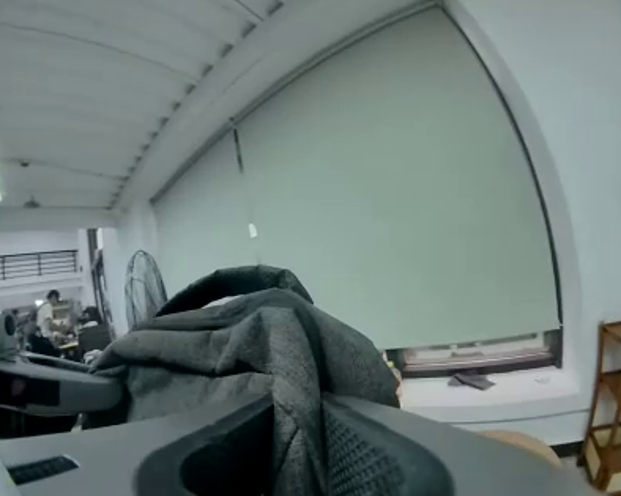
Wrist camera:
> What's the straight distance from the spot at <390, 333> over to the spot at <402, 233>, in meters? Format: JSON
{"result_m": 0.62}
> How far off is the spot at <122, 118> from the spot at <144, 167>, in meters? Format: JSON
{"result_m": 0.76}
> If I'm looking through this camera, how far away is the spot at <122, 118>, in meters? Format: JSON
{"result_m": 2.03}
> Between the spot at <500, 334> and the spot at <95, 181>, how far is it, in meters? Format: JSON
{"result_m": 4.73}
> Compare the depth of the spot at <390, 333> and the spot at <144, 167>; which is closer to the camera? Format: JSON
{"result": "spot at <390, 333>"}
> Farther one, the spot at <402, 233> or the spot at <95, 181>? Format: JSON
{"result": "spot at <95, 181>"}
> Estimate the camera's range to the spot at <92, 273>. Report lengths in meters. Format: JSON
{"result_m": 5.16}
